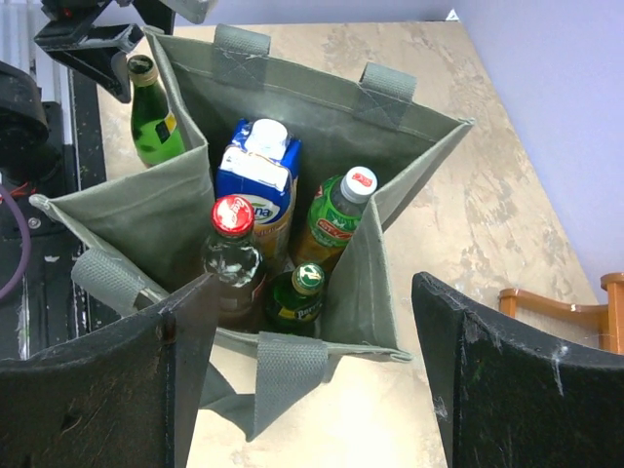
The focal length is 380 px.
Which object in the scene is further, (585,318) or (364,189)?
(585,318)

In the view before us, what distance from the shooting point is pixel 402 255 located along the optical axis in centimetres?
57.6

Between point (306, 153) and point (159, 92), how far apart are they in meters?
0.185

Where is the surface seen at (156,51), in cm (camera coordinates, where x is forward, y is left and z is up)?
(27.0, 11.6, 13.4)

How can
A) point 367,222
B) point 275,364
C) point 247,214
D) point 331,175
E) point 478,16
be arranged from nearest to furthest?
point 275,364, point 247,214, point 367,222, point 331,175, point 478,16

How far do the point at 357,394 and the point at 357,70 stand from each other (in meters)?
0.541

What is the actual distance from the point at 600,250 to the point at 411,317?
13.38 inches

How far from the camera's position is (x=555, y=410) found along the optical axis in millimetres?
60

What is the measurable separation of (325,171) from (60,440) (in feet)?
1.138

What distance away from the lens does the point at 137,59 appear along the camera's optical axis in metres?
0.381

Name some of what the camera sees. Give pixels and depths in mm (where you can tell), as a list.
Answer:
- red-capped bottle (233,250)
- white-capped bottle (336,218): 370 mm
- blue-and-white carton (258,172): 312 mm
- loop handles (389,79): 282 mm
- small gold-capped bottle (295,296): 367 mm

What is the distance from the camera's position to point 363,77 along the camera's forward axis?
0.285 m

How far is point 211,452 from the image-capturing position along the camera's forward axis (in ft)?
1.431

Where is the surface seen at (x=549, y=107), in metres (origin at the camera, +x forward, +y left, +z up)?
(0.650, -0.397, 0.226)

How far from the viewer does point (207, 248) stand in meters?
0.310

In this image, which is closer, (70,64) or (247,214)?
(247,214)

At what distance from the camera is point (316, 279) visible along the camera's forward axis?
33.8 cm

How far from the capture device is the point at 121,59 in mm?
317
